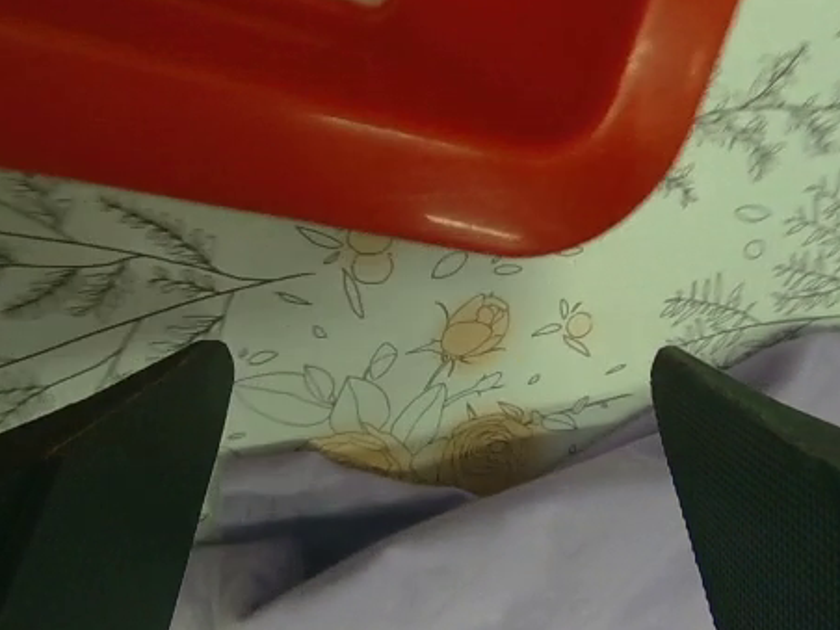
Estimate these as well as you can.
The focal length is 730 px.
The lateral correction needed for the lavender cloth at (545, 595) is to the right.
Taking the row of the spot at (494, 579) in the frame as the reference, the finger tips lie above it.
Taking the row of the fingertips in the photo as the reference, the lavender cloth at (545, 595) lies below it.
